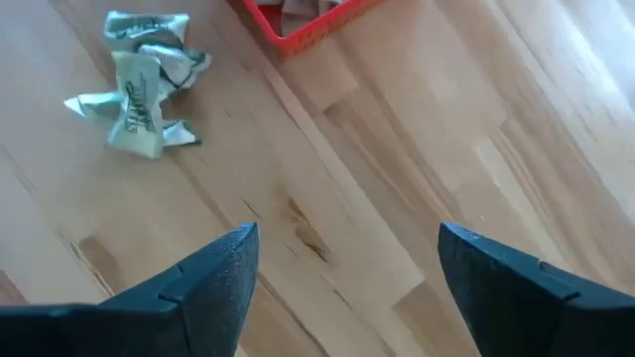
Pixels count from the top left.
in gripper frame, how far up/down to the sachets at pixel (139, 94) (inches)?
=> up 1.4 in
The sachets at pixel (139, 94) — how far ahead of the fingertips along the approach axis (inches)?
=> 4.0 in
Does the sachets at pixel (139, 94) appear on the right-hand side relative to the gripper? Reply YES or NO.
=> NO
